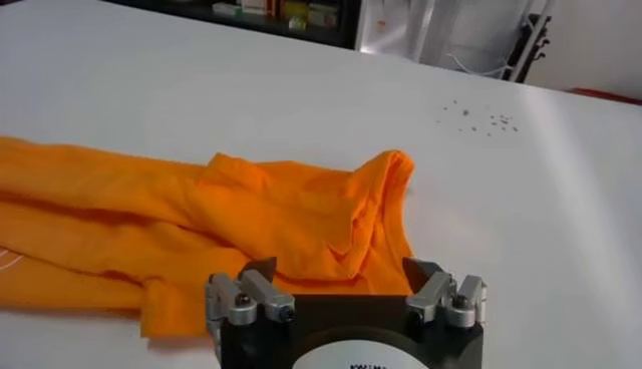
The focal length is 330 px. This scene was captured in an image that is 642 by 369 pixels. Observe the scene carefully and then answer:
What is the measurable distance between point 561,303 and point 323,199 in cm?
21.3

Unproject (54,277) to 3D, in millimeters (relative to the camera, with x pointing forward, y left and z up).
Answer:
(240, 199, -67)

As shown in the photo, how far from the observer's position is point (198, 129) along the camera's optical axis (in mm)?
392

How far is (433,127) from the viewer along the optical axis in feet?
1.442

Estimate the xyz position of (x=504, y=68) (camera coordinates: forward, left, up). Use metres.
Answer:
(1.458, -0.802, 0.524)

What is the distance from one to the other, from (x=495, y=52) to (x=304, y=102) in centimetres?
165.3

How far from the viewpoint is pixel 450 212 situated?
12.94 inches

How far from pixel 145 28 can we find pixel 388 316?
0.680 meters

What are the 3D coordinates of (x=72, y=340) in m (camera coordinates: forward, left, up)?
(0.217, 0.168, -0.103)

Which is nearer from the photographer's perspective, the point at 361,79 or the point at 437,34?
the point at 361,79

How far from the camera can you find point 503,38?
1.656m

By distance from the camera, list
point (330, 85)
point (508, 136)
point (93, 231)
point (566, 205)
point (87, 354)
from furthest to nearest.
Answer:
point (330, 85), point (508, 136), point (566, 205), point (93, 231), point (87, 354)

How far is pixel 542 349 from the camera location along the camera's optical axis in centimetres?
23.6

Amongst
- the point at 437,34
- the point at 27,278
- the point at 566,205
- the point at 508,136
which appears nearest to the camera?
the point at 27,278

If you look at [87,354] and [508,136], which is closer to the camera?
[87,354]

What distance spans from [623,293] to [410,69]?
0.428m

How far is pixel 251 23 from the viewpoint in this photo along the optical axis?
166.6 centimetres

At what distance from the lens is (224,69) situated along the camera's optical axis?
0.512 metres

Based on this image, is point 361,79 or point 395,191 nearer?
point 395,191

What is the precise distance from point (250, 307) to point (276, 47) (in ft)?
1.765

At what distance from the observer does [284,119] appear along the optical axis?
1.386ft

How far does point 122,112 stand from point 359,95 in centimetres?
31.6

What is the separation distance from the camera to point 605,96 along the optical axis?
5.651ft
